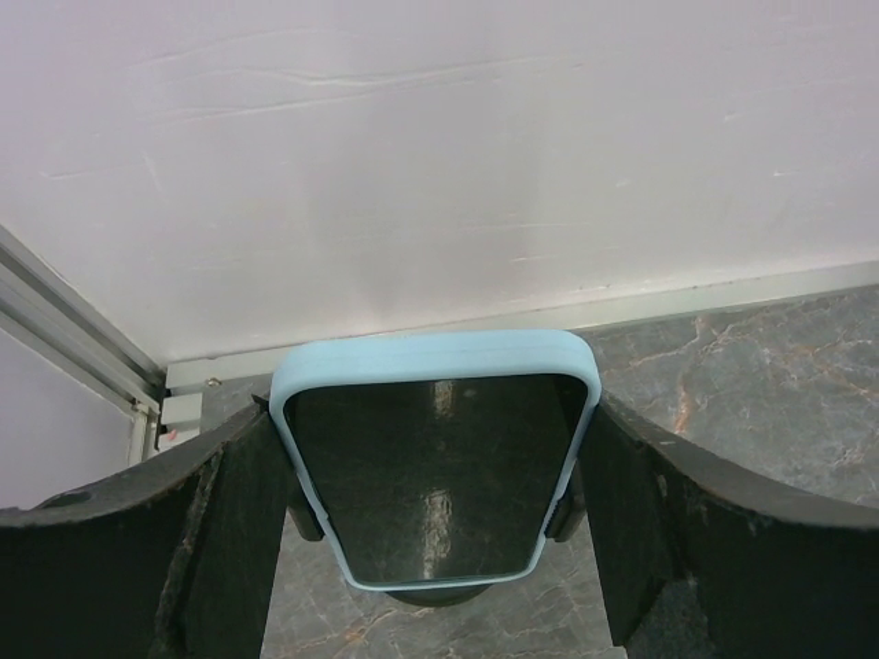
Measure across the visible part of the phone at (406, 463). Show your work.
Real size ~ 7.1 cm
Opposite edges: (296, 470), (577, 454)
Apparent size = sqrt((577 - 296)**2 + (470 - 454)**2) = 281 px
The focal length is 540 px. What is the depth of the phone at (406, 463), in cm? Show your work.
Distance from the camera = focal length * real size / apparent size = 540 * 7.1 / 281 = 13.6 cm
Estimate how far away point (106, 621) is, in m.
0.06
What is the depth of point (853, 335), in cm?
39.5
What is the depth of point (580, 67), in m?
0.26
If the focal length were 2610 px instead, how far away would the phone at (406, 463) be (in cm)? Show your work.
Distance from the camera = focal length * real size / apparent size = 2610 * 7.1 / 281 = 65.9 cm
